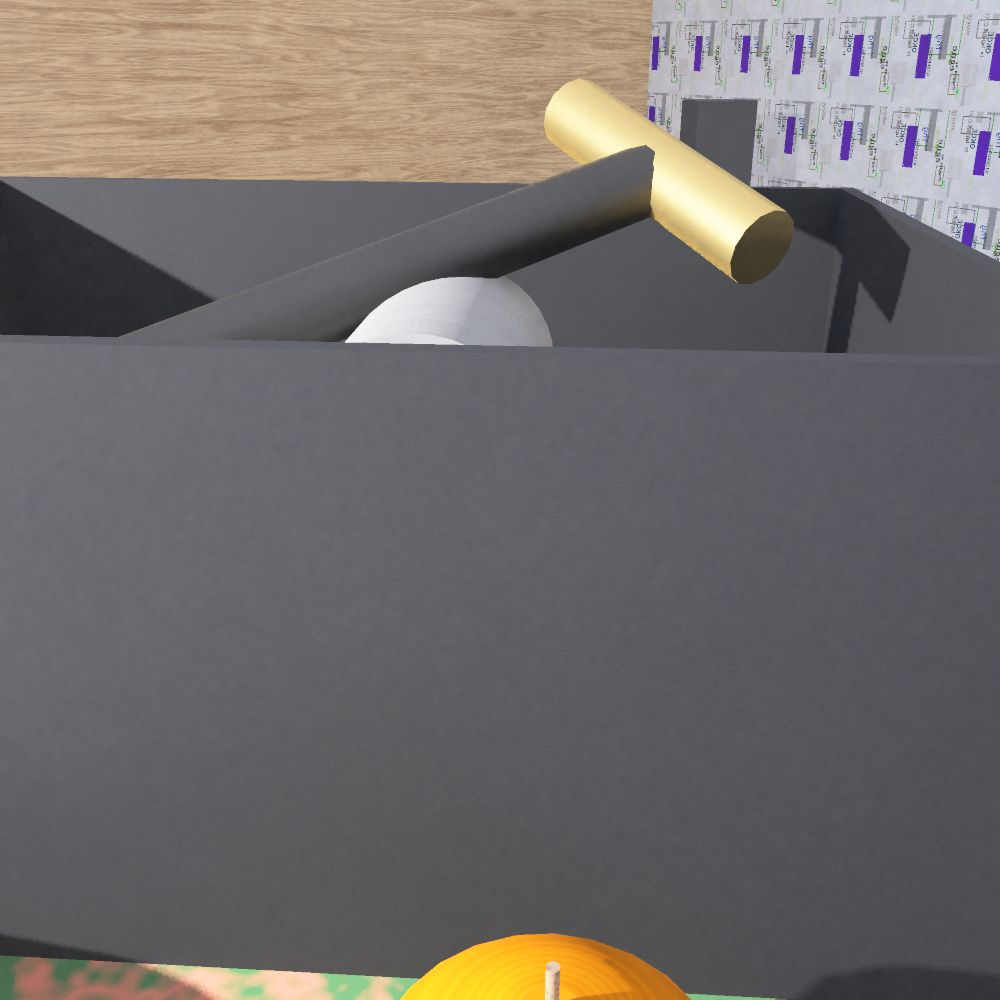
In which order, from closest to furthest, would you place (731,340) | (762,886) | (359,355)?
(359,355) < (762,886) < (731,340)

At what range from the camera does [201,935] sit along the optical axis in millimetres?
287

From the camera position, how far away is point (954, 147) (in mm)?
3287

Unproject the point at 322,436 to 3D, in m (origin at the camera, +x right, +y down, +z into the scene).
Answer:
(-0.038, -0.013, 0.231)

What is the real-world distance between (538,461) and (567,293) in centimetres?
29.5

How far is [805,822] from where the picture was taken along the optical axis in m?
0.261

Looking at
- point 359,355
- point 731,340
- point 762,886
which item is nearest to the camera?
point 359,355

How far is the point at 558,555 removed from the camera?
238 millimetres

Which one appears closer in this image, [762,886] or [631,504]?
[631,504]

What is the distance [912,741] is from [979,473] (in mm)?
66

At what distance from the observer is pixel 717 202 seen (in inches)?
13.99

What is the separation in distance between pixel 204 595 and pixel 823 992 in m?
0.187

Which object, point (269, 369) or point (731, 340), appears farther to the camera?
point (731, 340)

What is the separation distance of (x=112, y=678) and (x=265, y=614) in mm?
43

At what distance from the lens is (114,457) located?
0.773 ft

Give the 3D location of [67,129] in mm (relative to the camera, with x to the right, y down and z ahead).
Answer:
(-1353, -1159, 3407)

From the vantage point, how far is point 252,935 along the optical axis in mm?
286

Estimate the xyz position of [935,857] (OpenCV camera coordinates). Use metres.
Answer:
(0.105, 0.086, 0.262)

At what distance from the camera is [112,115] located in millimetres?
3459

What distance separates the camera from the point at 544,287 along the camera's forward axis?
20.06 inches

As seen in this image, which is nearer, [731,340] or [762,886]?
[762,886]

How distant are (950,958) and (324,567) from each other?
185 mm

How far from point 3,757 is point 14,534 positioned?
62 millimetres
